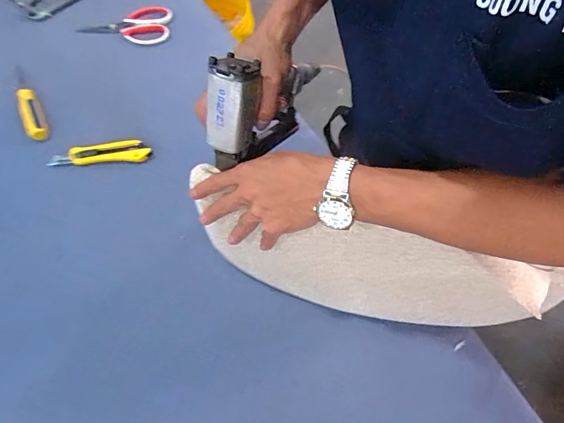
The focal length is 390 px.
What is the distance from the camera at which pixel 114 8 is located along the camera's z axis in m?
0.879

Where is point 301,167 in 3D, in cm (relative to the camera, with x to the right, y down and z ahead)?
(2.0, -4.2, 37.1)

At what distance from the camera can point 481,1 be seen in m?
0.185

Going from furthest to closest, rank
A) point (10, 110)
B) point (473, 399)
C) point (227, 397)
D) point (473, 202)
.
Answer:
1. point (10, 110)
2. point (227, 397)
3. point (473, 399)
4. point (473, 202)

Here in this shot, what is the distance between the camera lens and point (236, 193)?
1.362 ft

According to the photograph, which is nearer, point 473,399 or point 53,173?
point 473,399

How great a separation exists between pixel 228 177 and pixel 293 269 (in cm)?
14.8

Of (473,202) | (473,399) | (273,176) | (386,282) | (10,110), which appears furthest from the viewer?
(10,110)

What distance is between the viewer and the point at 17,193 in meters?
0.892

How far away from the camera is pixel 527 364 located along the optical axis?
4.066 feet

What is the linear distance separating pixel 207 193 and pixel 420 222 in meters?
0.243

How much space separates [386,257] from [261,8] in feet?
6.813

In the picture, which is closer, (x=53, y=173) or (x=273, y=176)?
(x=273, y=176)

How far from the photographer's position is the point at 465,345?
51.7 centimetres

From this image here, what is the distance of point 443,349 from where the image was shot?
0.521 metres

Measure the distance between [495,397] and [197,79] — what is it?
0.965 meters

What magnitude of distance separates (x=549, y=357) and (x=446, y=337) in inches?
39.21

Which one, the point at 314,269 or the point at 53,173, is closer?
the point at 314,269

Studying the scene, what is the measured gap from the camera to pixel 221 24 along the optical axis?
1.093m

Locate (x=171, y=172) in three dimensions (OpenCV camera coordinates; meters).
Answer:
(-0.310, -0.111, 1.109)

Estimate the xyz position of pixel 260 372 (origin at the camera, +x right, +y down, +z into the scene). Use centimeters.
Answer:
(-3.2, 25.0, 61.2)

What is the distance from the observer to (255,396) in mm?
594

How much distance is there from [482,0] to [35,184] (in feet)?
3.276
